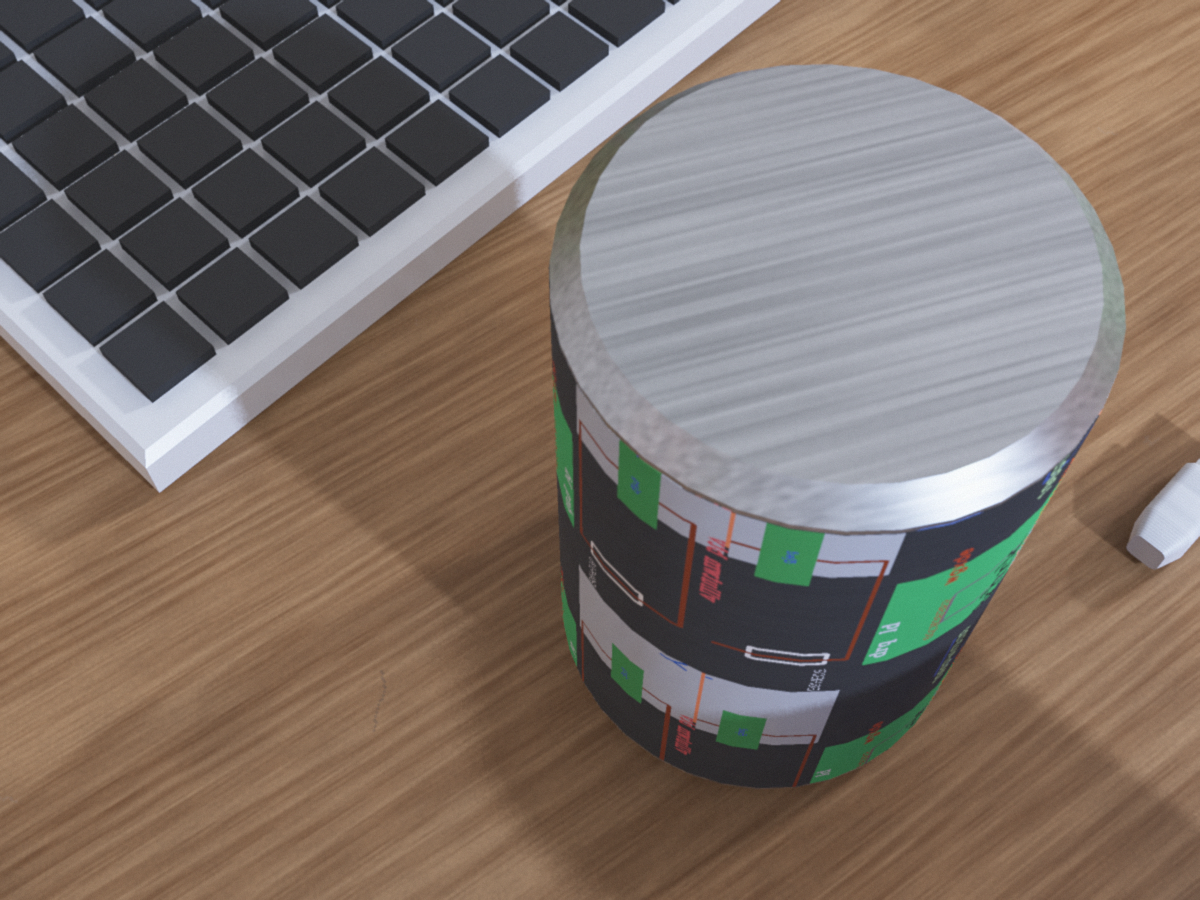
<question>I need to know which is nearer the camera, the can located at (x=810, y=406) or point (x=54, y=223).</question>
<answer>the can located at (x=810, y=406)</answer>
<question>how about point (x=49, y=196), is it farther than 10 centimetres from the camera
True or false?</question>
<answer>true</answer>
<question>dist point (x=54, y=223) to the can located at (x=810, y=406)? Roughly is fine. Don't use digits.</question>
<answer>twenty centimetres</answer>
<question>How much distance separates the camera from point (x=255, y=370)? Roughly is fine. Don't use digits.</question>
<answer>twenty-nine centimetres</answer>
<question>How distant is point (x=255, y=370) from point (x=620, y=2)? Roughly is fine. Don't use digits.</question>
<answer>twelve centimetres</answer>
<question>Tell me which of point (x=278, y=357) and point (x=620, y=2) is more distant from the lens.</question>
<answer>point (x=620, y=2)</answer>
